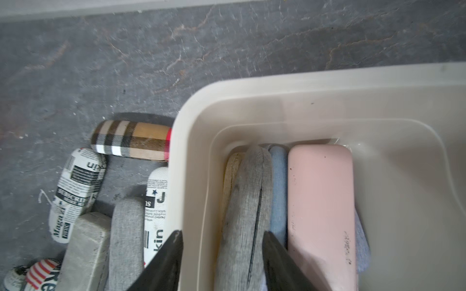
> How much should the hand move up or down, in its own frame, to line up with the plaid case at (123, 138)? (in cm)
Down 2.4 centimeters
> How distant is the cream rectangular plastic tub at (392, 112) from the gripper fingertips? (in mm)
155 millimeters
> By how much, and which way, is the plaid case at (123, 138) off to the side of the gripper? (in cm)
Left 17.0 centimeters
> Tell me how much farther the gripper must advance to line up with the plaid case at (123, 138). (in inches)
7.3 inches
